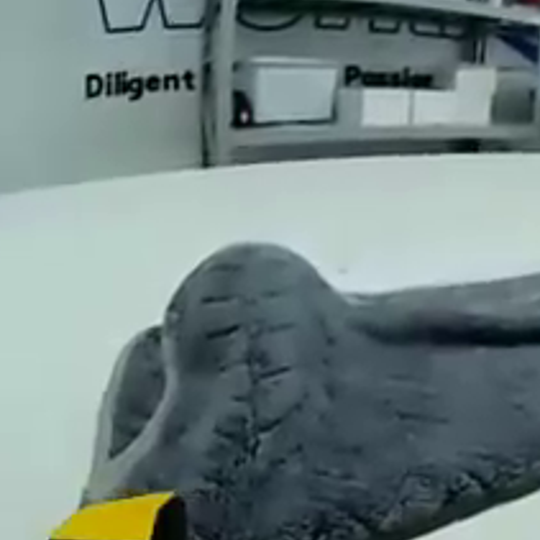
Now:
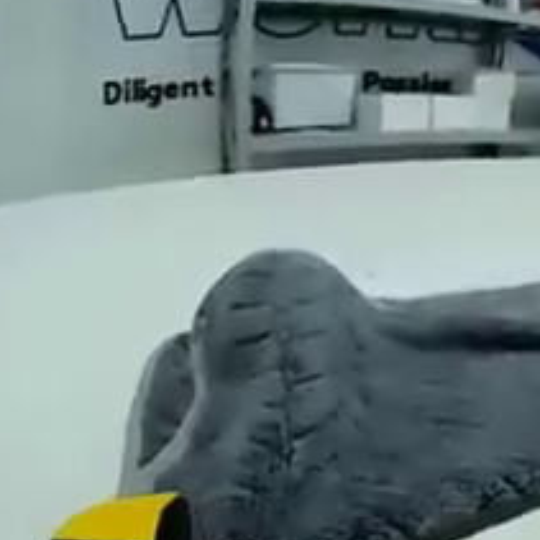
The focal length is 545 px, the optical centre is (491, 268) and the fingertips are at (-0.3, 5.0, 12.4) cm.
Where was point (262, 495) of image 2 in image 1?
[227, 488]
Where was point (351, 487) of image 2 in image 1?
[314, 481]
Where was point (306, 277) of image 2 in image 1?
[275, 269]
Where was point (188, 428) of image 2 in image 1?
[158, 421]
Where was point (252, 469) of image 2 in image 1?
[217, 462]
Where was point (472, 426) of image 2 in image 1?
[437, 421]
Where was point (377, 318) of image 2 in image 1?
[348, 313]
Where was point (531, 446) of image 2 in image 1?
[496, 441]
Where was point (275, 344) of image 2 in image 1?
[243, 337]
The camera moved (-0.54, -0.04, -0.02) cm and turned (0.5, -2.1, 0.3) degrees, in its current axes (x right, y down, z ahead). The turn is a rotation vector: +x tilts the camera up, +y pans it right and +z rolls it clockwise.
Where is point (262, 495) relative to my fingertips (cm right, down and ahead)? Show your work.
In image 1: (227, 488)
Lens distortion: too large to triangulate
Depth ≈ 14.8 cm
Right of the camera ≈ -7.1 cm
Down from the camera ≈ 7.1 cm
From the fingertips = (right, down, depth) − fingertips = (-7.1, 7.1, 14.8) − (-0.3, 5.0, 12.4) = (-6.8, 2.1, 2.4) cm
Between the fingers? no
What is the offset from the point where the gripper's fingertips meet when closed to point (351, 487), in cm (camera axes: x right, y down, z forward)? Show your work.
In image 1: (314, 481)
Lens distortion: too large to triangulate
Depth ≈ 16.8 cm
Right of the camera ≈ -4.7 cm
Down from the camera ≈ 7.4 cm
From the fingertips = (right, down, depth) − fingertips = (-4.7, 7.4, 16.8) − (-0.3, 5.0, 12.4) = (-4.4, 2.4, 4.4) cm
Between the fingers? no
